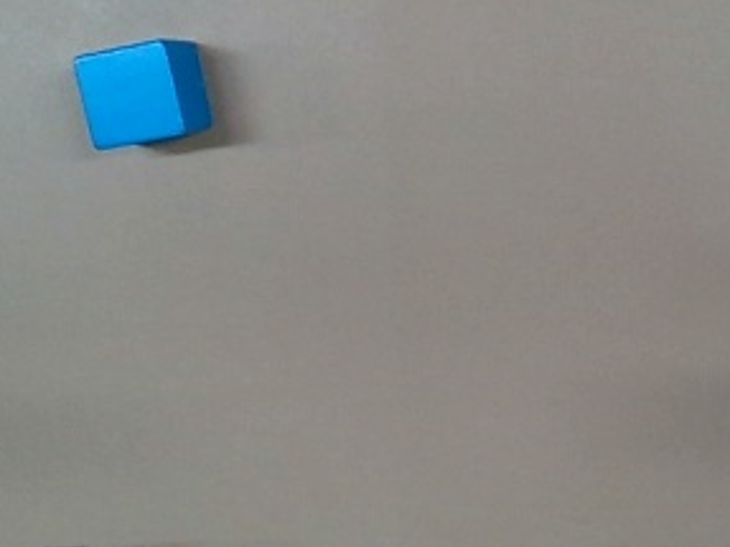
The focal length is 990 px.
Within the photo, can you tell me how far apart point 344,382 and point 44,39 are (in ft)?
0.838

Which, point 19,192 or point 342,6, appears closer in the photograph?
point 342,6

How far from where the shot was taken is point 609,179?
52.8 centimetres

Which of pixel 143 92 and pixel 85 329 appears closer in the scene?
pixel 143 92

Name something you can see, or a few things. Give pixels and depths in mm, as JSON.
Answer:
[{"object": "blue block", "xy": [141, 92], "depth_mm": 506}]

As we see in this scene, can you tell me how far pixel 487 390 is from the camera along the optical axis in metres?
0.566

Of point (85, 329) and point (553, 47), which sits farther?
point (85, 329)

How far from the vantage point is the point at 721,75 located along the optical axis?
50.7 cm

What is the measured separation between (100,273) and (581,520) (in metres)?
0.314

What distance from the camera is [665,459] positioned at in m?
0.560

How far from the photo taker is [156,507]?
612 mm

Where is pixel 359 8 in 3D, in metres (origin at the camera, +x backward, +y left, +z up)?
(-0.528, 0.002, 0.143)

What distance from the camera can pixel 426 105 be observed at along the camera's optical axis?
21.03 inches

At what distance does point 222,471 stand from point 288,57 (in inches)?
9.73

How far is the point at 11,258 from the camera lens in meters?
0.590

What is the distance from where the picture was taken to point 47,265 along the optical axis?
587 mm

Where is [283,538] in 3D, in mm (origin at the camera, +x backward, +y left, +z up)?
(-605, 47, -158)

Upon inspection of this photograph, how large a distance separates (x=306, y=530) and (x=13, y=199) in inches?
10.13
